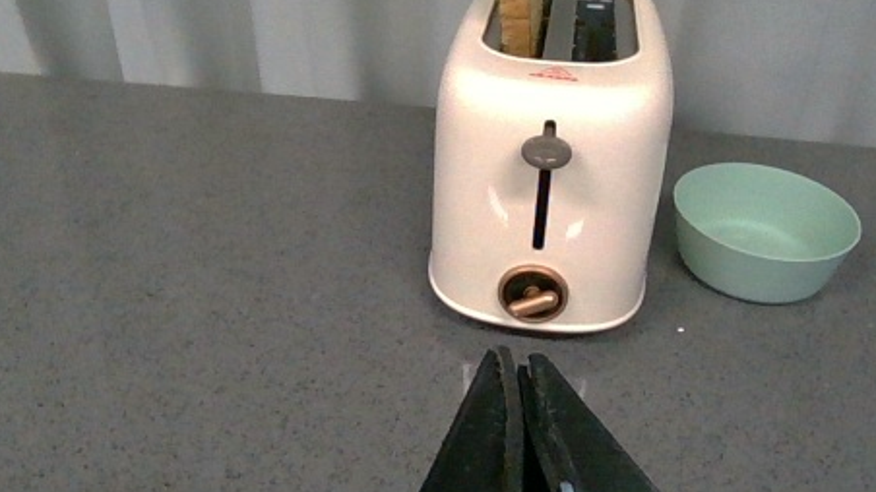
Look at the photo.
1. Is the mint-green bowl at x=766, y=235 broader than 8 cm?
yep
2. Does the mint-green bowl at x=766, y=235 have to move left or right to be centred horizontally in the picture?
left
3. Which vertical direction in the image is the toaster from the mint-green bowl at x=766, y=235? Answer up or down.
up
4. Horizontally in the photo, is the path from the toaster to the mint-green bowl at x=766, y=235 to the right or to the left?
right
